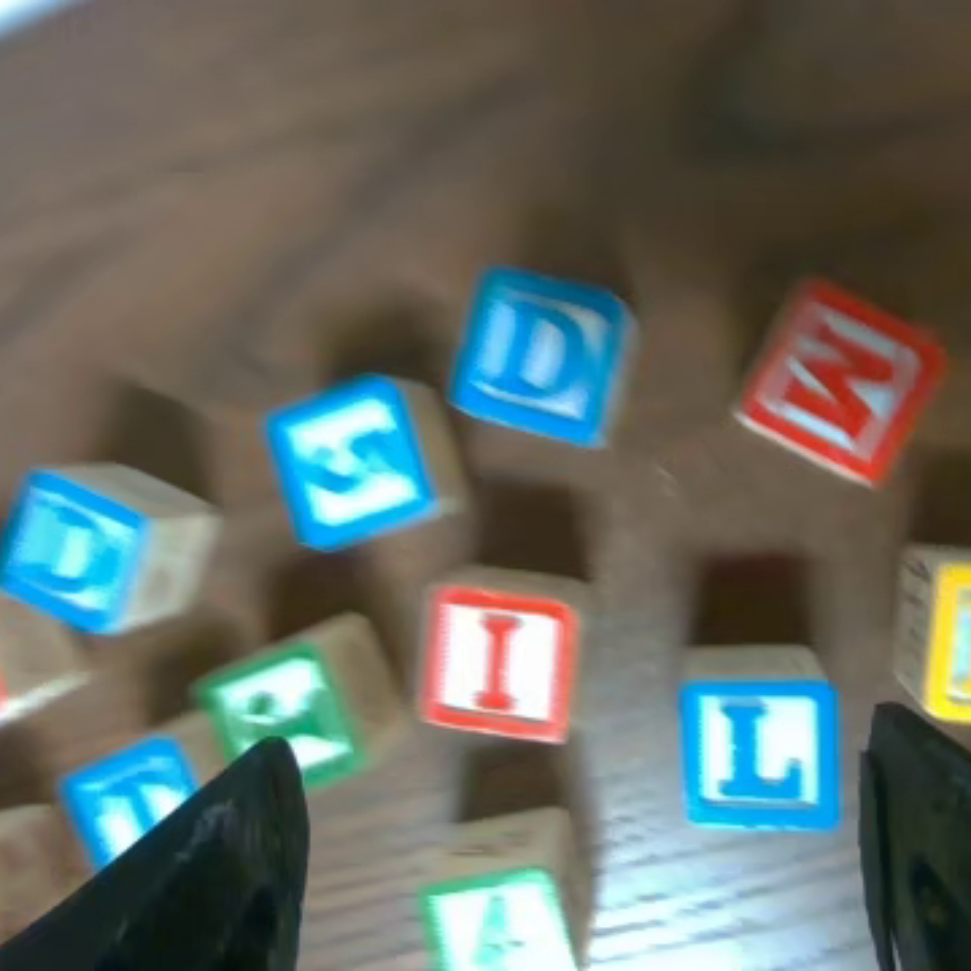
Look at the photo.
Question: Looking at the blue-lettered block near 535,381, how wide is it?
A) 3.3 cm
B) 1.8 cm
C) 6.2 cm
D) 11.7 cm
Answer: A)

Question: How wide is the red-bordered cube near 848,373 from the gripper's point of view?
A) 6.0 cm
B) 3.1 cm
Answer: B)

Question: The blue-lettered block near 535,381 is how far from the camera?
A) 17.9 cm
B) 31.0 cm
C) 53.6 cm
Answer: A)

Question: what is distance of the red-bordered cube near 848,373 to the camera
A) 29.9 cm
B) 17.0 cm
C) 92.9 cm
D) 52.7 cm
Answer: B)

